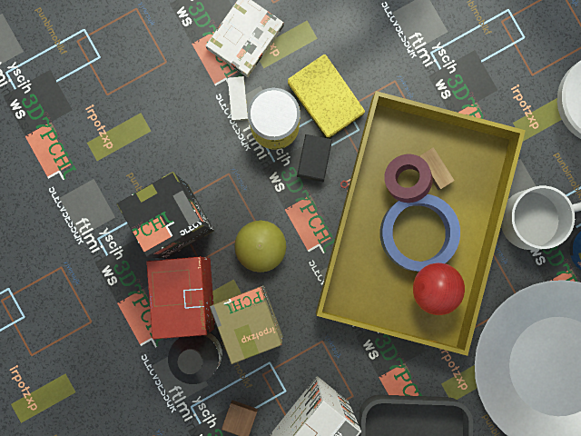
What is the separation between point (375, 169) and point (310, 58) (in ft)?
0.57

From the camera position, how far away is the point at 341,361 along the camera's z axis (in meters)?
1.54

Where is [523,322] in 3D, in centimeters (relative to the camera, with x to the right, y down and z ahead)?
(31.2, 13.9, 153.8)

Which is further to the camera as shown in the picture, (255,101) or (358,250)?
(358,250)

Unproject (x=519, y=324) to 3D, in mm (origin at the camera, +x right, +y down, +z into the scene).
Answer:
(307, 143, 1537)

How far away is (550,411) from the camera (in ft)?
5.04

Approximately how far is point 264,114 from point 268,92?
2.9 cm

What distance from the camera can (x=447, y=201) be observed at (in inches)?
61.00

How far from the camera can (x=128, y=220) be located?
1344 millimetres

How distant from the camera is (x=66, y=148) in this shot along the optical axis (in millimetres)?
1555

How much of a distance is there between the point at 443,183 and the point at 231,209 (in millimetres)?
286

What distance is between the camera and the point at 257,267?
1497 mm

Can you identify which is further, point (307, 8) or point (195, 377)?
point (307, 8)

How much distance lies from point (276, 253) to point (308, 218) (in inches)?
3.35

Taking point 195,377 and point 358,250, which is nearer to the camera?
point 195,377

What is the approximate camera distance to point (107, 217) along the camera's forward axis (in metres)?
1.55

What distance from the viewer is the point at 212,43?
1.53 meters
